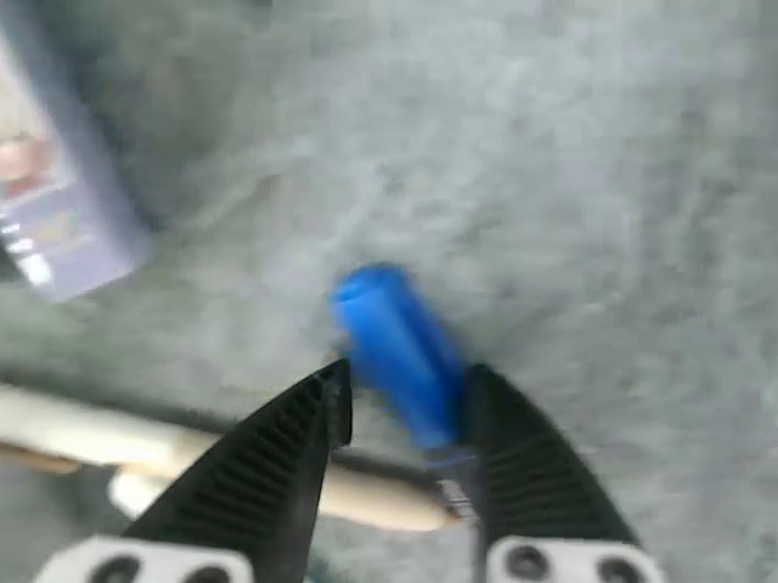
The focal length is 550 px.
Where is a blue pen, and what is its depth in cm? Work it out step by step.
Position in the image: (396, 335)
Opposite edges: (394, 405), (459, 358)
Span in pixels = √((459 − 394)² + (405 − 358)²) = 80 px
Physical span ≈ 1.7 cm
Distance = focal length × physical span ÷ span in pixels = 550 × 1.7 ÷ 80 = 11.7 cm
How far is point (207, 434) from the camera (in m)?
0.122
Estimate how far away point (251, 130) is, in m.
0.100
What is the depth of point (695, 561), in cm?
13.9
